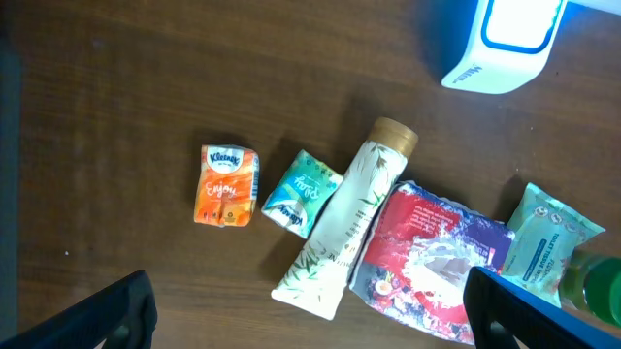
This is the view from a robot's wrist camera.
### Where in the image do you see a white scanner, and how far from the camera (in cm)?
505,44, 30.6 centimeters

